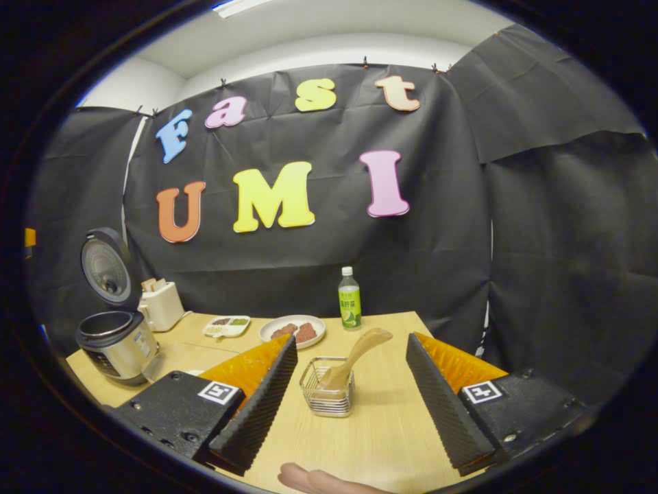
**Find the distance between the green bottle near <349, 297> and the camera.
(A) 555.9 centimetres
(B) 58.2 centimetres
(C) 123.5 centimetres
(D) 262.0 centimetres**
(B)

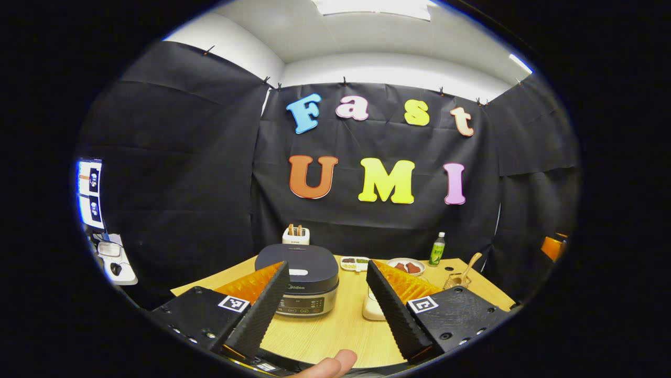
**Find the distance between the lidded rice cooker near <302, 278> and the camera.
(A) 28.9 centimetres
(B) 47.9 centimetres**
(A)

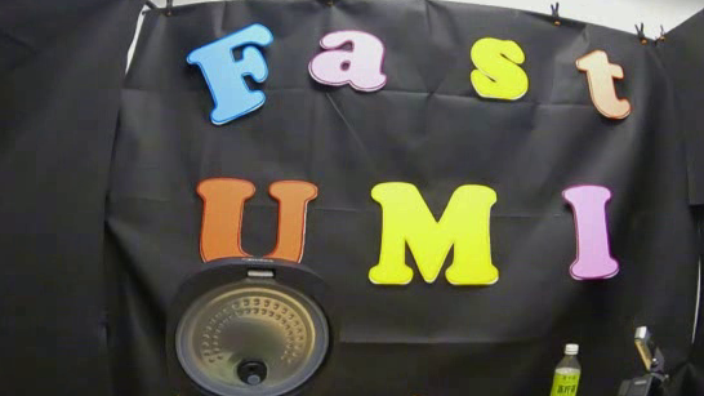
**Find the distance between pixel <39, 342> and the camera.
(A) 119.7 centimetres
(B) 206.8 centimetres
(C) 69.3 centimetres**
(C)

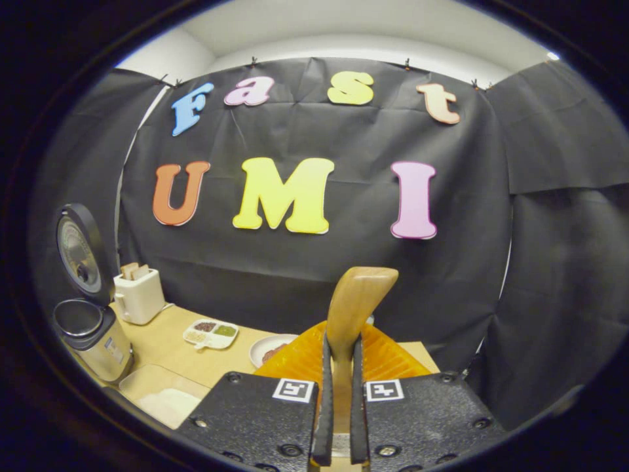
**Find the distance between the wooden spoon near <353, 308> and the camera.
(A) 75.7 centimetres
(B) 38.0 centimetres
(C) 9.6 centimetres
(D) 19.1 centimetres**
(C)

